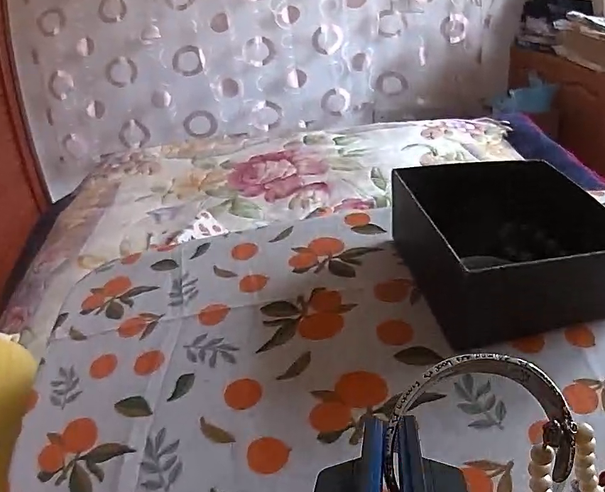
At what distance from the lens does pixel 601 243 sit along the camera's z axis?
0.795 feet

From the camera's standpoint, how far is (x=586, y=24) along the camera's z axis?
1406 millimetres

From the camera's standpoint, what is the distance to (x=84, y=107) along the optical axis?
188.2cm

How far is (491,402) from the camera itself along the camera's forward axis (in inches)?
7.65

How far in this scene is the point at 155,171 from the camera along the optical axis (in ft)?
4.057

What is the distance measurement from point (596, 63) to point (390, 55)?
0.960 meters

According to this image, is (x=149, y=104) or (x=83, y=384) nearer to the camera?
(x=83, y=384)

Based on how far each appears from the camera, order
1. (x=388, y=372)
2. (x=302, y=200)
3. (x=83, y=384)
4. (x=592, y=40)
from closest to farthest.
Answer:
(x=388, y=372) → (x=83, y=384) → (x=302, y=200) → (x=592, y=40)

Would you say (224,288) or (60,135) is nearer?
(224,288)

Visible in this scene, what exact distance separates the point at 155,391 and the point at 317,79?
1.990 meters

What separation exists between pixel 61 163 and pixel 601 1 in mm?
2749

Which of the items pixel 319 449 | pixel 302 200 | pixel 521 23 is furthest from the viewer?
pixel 521 23

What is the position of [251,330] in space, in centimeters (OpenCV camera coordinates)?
(-3.2, 5.1, 26.5)

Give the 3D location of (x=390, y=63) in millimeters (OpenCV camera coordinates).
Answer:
(391, -909, 1995)

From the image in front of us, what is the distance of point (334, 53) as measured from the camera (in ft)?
6.416

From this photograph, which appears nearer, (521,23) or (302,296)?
(302,296)

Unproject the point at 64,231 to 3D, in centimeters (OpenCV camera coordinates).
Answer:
(-56.8, -5.6, 92.9)

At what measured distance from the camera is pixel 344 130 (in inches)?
53.73

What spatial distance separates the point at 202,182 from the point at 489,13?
5.594ft

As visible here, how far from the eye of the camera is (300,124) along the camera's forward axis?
2.116 metres

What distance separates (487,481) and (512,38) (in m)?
2.388

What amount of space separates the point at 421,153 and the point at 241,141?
583 mm

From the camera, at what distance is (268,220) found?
38.16 inches
